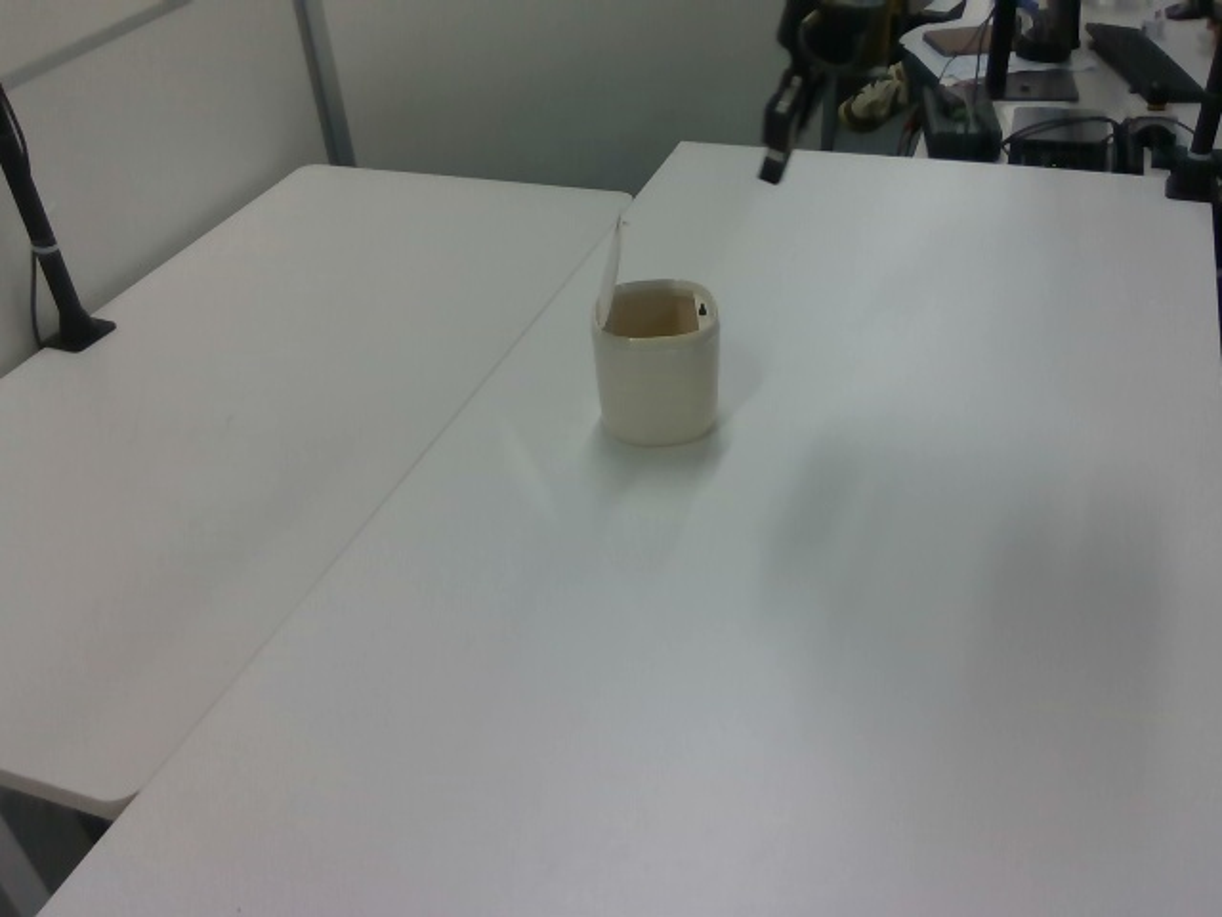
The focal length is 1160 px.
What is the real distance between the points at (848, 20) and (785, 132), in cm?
10.6
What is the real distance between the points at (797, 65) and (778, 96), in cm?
4.5
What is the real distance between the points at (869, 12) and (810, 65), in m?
0.067
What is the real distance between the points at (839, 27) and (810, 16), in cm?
2.6
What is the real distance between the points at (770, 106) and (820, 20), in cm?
8.0
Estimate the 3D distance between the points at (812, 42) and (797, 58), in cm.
1.9
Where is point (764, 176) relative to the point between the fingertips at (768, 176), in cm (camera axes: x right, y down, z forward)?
-0.4, 0.1, -0.6
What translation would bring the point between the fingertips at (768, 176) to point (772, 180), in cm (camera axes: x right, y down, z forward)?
0.3, 0.5, -0.7
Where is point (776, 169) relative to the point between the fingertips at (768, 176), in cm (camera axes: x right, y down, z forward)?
0.4, -0.2, -2.2
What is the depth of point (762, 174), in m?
1.099
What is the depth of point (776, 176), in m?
1.100
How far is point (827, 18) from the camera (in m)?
0.975
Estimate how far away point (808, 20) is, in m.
0.981
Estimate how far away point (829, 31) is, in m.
0.981
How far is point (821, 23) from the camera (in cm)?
97.9
